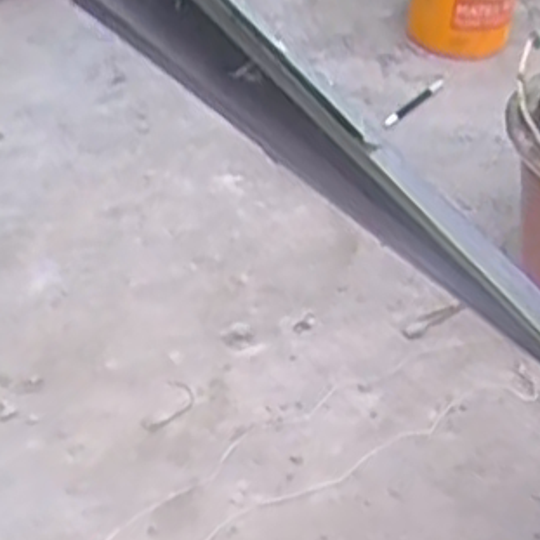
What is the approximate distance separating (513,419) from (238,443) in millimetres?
250

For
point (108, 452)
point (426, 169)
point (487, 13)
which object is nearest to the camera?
point (108, 452)

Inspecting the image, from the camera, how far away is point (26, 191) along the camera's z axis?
46.17 inches

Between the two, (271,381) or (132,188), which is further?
(132,188)

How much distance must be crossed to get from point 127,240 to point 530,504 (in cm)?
50.6

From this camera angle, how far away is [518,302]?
1.844 ft

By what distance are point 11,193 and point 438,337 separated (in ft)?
1.661

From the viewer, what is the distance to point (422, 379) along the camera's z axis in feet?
3.114

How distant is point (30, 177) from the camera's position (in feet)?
3.939

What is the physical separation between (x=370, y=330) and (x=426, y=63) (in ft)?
1.912

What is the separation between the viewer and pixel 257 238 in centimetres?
111.9

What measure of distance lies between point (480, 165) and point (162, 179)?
15.29 inches

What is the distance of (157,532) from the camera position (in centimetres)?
80.5

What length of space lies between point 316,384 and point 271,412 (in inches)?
2.05

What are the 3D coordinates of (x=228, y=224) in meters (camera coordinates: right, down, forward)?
(-0.045, -0.049, 1.142)

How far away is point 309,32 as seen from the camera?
153.7 centimetres

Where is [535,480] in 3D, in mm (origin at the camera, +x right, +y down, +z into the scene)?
(227, 180, 857)

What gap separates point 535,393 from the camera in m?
0.938

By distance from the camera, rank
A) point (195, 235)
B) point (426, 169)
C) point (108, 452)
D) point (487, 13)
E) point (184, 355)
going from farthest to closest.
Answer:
point (487, 13), point (426, 169), point (195, 235), point (184, 355), point (108, 452)

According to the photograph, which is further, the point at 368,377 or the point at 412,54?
the point at 412,54

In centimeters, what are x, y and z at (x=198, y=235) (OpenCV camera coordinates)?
(-7.7, -3.7, 112.7)

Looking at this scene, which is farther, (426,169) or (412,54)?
(412,54)

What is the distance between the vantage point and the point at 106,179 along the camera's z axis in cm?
120.2
